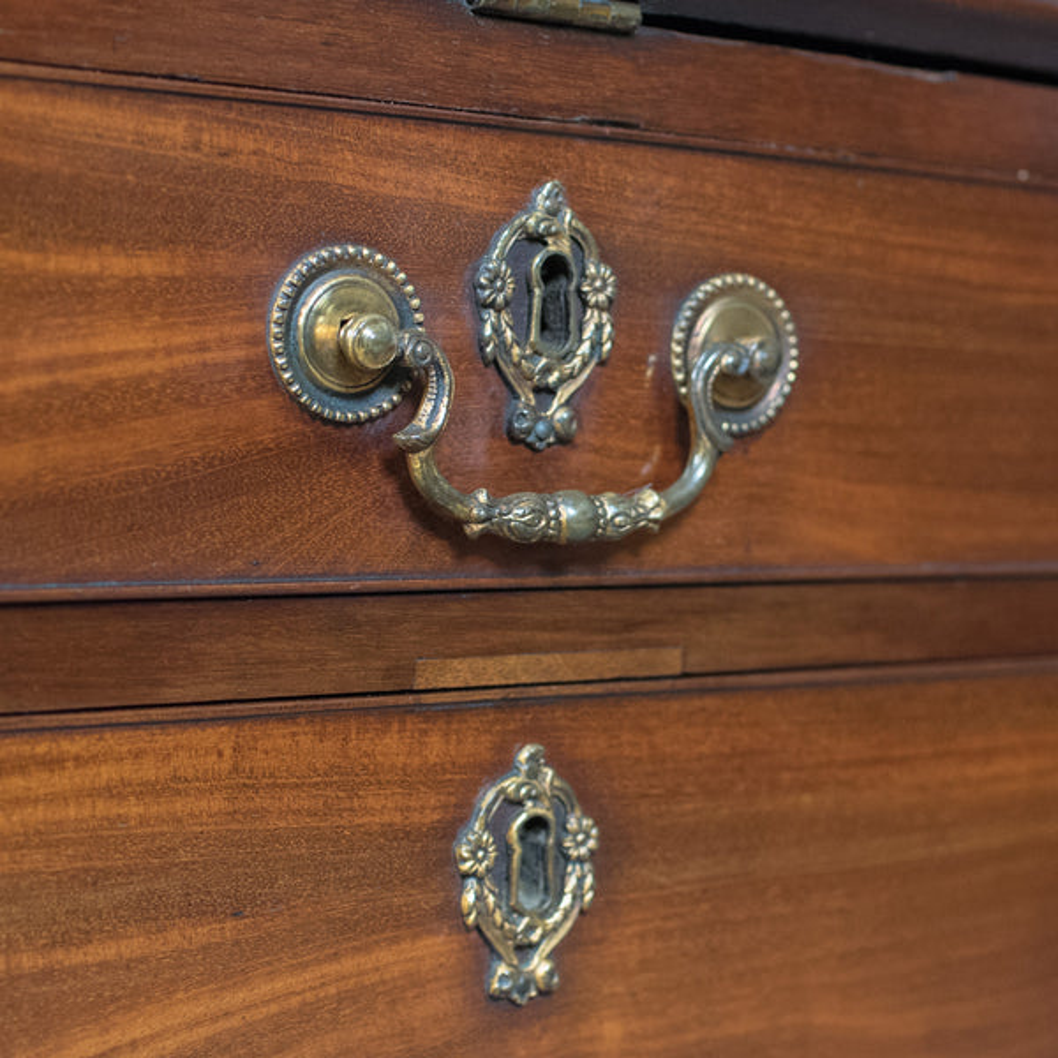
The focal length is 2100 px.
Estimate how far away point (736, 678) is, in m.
0.464
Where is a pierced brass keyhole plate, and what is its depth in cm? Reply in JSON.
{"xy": [526, 873], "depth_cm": 44.8}
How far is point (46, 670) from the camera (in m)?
0.400
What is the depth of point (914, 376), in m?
0.471
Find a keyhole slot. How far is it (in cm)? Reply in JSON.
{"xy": [552, 304], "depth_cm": 43.6}
